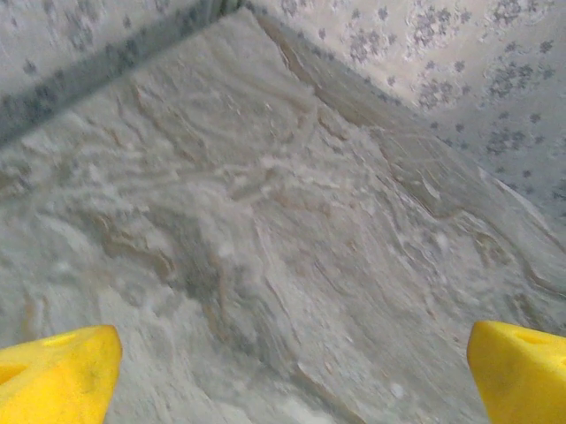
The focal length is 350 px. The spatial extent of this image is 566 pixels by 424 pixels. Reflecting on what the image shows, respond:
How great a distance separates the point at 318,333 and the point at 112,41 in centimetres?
34.6

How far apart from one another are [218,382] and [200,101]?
0.266 m

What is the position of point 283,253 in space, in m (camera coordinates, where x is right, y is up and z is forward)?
(-0.003, -0.035, 0.304)

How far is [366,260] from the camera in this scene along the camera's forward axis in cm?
33.1

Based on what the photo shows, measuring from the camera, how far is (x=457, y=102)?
45.5cm

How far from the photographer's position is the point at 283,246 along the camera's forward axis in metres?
0.307

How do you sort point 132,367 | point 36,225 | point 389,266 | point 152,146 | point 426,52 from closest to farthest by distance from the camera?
point 132,367, point 36,225, point 152,146, point 389,266, point 426,52

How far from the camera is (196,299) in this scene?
258 mm

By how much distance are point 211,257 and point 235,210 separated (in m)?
0.050

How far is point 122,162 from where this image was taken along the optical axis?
0.294m

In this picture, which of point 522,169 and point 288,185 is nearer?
point 288,185

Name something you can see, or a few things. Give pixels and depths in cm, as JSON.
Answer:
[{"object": "walls", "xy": [460, 53], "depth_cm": 41.6}]

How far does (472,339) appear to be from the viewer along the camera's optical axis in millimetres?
92

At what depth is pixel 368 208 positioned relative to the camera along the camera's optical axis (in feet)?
1.199

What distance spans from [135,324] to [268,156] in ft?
0.646

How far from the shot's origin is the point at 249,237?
300mm

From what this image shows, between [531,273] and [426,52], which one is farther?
[426,52]

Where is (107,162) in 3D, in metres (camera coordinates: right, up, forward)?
(-0.151, 0.042, 0.289)
